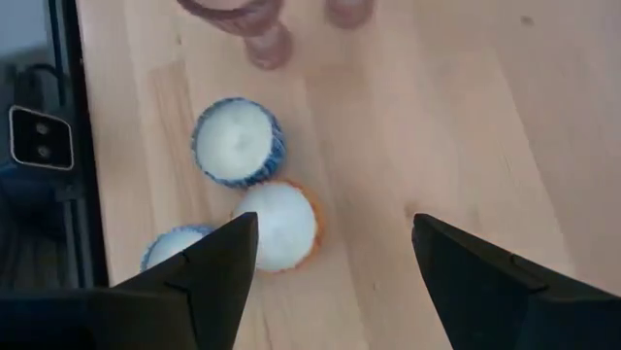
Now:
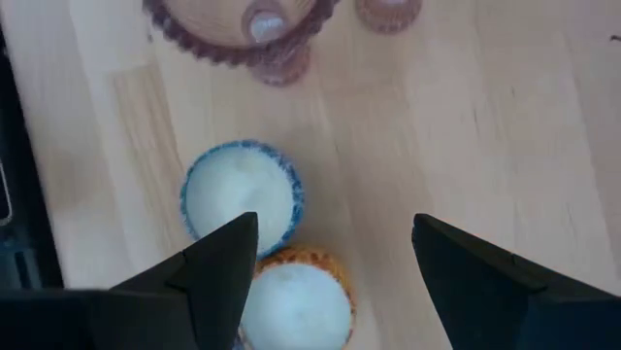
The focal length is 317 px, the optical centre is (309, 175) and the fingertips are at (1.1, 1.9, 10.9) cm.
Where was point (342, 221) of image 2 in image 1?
[316, 169]
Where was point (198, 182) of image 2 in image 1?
[206, 128]
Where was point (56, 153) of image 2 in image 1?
[107, 126]
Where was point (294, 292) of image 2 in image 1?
[273, 212]
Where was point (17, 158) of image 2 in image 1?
[81, 130]
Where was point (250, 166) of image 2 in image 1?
[243, 116]
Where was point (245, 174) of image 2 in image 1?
[239, 121]
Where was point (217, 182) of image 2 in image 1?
[219, 128]
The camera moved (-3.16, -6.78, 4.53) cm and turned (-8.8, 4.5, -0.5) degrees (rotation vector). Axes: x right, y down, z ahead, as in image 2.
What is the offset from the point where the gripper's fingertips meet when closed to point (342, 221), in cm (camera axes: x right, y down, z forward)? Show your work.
Same point in image 1: (316, 169)
Lens distortion: small
With the camera's turn undone = (316, 169) rotated by (8.8, -4.5, 0.5) degrees = (291, 120)
Parallax in y = 120 - 221 = -101 px
Pixels from centre = 120 - 175 = -55 px
Depth = (focal length * move down - pixels from centre * move ahead) / parallax = (317 * (-6.78) - (-55) * 4.53) / (-101) = (-2149.26 - (-249.15)) / (-101) = -1900.11 / (-101) = 18.8 cm
Right of the camera = (x - centre x) * depth / focal length = (342 - 309) * 18.8 / 317 = 2.0 cm
Down from the camera = (y - centre y) * depth / focal length = (221 - 175) * 18.8 / 317 = 2.7 cm
Offset = (right, down, depth) - fingertips = (2.0, 2.7, 18.8) - (1.1, 1.9, 10.9) = (0.9, 0.8, 7.9) cm
Between the fingers? no
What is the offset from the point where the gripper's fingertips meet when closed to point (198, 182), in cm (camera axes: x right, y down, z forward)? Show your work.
Same point in image 1: (206, 128)
Lens distortion: small
With the camera's turn undone = (206, 128) rotated by (8.8, -4.5, 0.5) degrees = (174, 73)
Parallax in y = 73 - 182 = -109 px
Pixels from centre = 73 - 175 = -102 px
Depth = (focal length * move down - pixels from centre * move ahead) / parallax = (317 * (-6.78) - (-102) * 4.53) / (-109) = (-2149.26 - (-462.06)) / (-109) = -1687.2 / (-109) = 15.5 cm
Right of the camera = (x - centre x) * depth / focal length = (198 - 309) * 15.5 / 317 = -5.4 cm
Down from the camera = (y - centre y) * depth / focal length = (182 - 175) * 15.5 / 317 = 0.3 cm
Offset = (right, down, depth) - fingertips = (-5.4, 0.3, 15.5) - (1.1, 1.9, 10.9) = (-6.5, -1.6, 4.6) cm
Between the fingers? no
